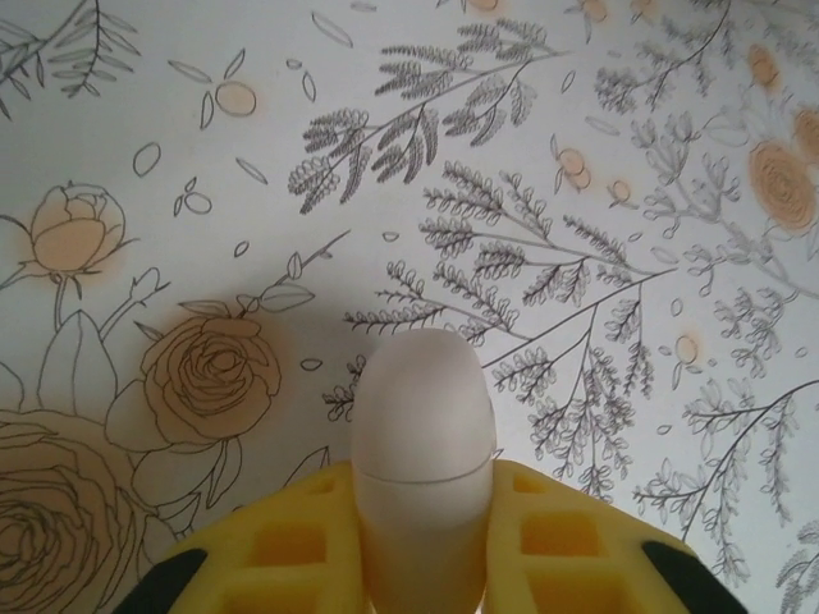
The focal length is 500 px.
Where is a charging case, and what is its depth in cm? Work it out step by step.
Position in the image: (422, 411)
Endpoints: (353, 471), (492, 471)
Span in the image = 492 − 353 = 139 px
Actual span ≈ 2.0 cm
Distance from the camera = focal length × actual span ÷ span in the image = 500 × 2.0 ÷ 139 = 7.2 cm
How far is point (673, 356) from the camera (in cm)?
15.5
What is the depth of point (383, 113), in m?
0.13
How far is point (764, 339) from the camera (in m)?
0.17
